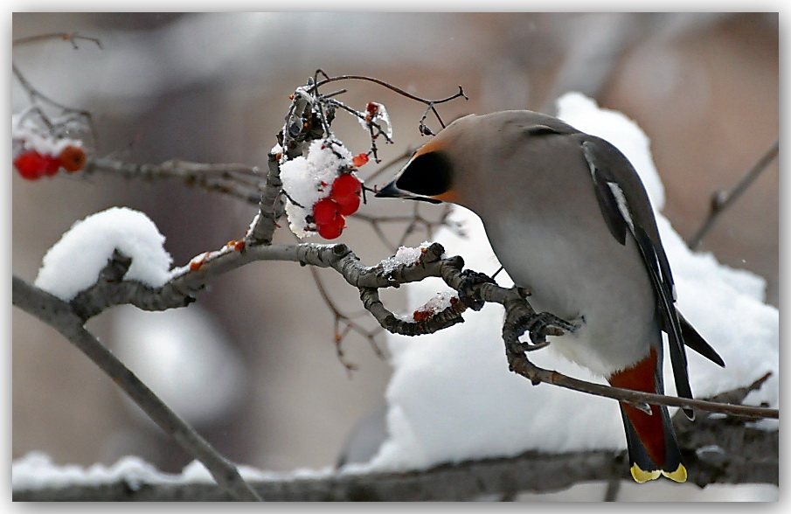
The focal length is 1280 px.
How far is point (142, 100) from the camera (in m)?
0.698
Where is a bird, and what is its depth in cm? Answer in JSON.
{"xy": [572, 254], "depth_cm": 47.5}
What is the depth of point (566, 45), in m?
0.683
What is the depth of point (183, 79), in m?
0.714
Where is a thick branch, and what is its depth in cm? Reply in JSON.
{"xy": [475, 479], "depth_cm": 59.7}
